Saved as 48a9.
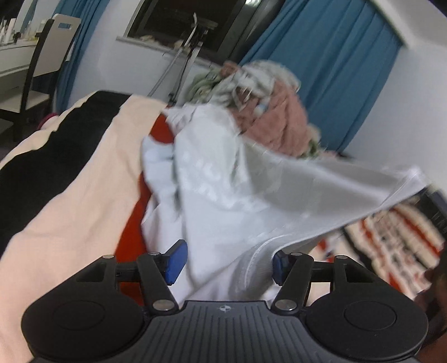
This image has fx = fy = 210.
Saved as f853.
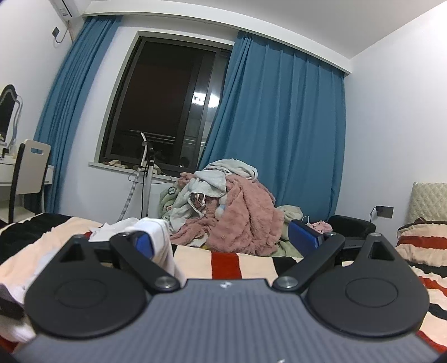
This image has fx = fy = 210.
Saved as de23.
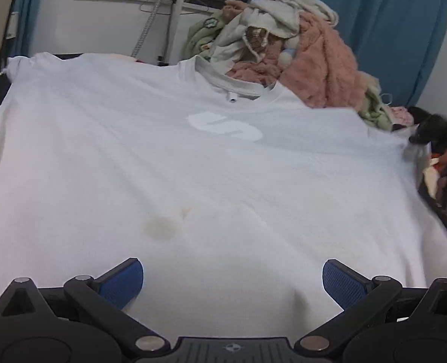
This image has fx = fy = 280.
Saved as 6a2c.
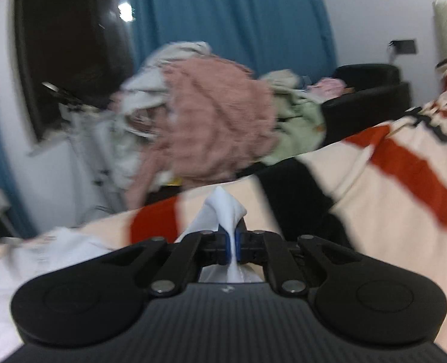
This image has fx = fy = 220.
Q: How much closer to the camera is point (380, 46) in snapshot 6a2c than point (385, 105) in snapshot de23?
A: 0.35 m
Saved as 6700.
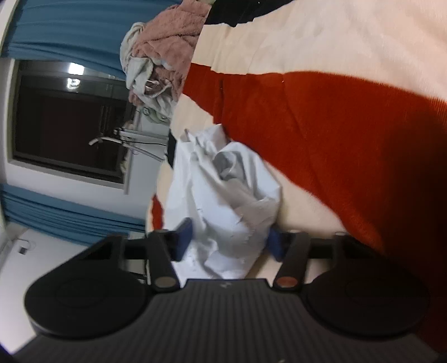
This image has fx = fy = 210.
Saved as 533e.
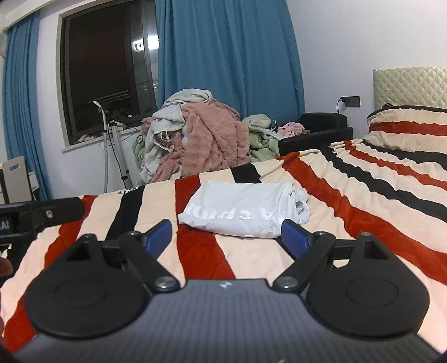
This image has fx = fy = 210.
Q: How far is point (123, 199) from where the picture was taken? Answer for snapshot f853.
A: about 1.59 m
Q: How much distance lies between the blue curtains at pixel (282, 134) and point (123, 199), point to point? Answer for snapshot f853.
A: about 1.53 m
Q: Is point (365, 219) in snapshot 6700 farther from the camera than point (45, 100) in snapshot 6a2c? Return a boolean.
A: false
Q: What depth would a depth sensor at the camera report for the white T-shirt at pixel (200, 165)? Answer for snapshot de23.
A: about 0.26 m
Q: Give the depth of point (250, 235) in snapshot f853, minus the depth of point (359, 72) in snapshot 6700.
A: 1.08 m
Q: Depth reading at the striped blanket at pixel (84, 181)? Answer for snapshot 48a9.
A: about 0.23 m
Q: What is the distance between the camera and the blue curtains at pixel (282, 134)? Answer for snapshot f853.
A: about 1.86 m
